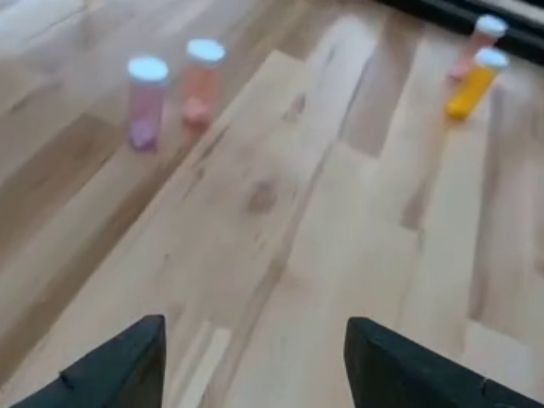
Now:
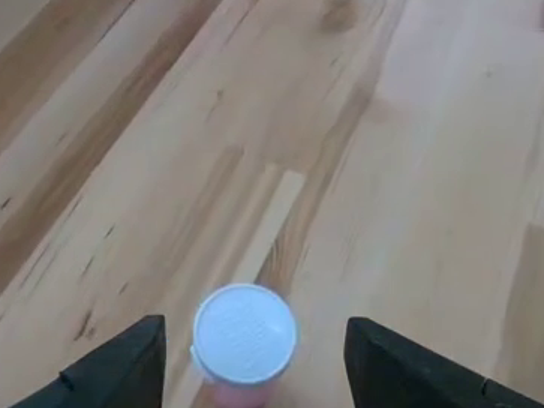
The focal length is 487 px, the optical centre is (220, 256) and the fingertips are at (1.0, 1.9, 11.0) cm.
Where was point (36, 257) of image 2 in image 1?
[3, 397]
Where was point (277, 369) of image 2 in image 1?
out of view
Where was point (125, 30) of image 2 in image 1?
[91, 193]
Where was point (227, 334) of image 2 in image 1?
out of view
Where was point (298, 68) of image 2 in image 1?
[230, 240]
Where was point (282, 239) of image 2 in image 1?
[212, 388]
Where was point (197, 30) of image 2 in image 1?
[150, 199]
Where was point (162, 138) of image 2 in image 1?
[118, 292]
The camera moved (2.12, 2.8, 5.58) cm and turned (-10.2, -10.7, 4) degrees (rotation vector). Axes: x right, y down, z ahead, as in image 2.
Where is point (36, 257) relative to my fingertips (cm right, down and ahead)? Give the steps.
Same point in image 1: (3, 397)
Lens distortion: small
With the camera's turn undone = (3, 397) rotated by (10.2, 10.7, -4) degrees = (117, 311)
Parallax in x = 117 - 36 = 81 px
Pixels from centre = 117 - 220 = -103 px
Depth = (focal length * move right - pixels from centre * move ahead) / parallax = (487 * 2.12 - (-103) * 5.58) / 81 = (1032.44 - (-574.74)) / 81 = 1607.18 / 81 = 19.8 cm
Right of the camera = (x - centre x) * depth / focal length = (36 - 220) * 19.8 / 487 = -7.5 cm
Down from the camera = (y - centre y) * depth / focal length = (257 - 256) * 19.8 / 487 = 0.0 cm
From the fingertips = (right, down, depth) - fingertips = (-7.5, 0.0, 19.8) - (1.0, 1.9, 11.0) = (-8.5, -1.9, 8.8) cm
Between the fingers? no
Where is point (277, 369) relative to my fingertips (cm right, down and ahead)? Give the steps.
Same point in image 1: out of view, so can't triangulate
Depth by eye ~ 11.8 cm
Right of the camera = (x - centre x) * depth / focal length = (277 - 220) * 11.8 / 487 = 1.4 cm
Down from the camera = (y - centre y) * depth / focal length = (369 - 256) * 11.8 / 487 = 2.7 cm
From the fingertips = (right, down, depth) - fingertips = (1.4, 2.7, 11.8) - (1.0, 1.9, 11.0) = (0.4, 0.8, 0.8) cm
Between the fingers? maybe
